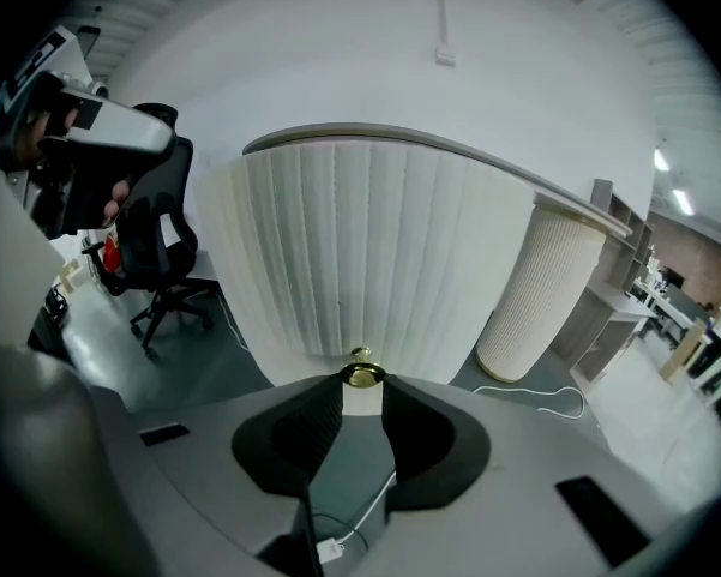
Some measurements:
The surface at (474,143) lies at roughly 54.5 centimeters from the camera.
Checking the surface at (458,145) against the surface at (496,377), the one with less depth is the surface at (458,145).
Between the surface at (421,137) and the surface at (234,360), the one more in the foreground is the surface at (421,137).
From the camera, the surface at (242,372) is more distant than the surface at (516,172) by 47.9 centimeters.
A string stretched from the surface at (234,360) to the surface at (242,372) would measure 8.7 centimeters.
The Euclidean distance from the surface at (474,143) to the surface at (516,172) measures 57.8 centimeters.
